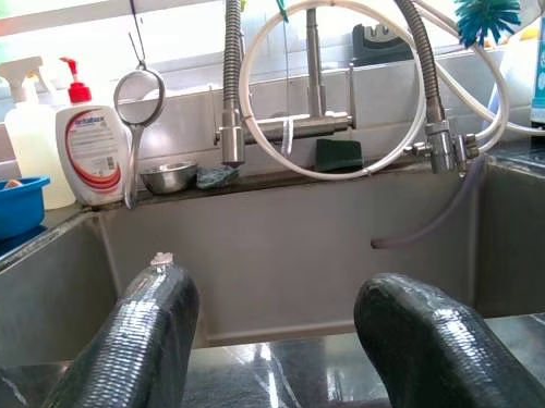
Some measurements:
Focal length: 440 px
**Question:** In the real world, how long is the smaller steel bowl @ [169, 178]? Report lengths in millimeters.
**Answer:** Estimated 72 millimeters.

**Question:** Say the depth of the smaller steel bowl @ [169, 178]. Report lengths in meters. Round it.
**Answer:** The smaller steel bowl @ [169, 178] sits about 0.59 meters away.

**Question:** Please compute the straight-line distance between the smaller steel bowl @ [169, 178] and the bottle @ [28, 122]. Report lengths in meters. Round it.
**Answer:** ~0.20 meters

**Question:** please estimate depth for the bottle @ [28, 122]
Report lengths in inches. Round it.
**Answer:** Depth: 23 inches.

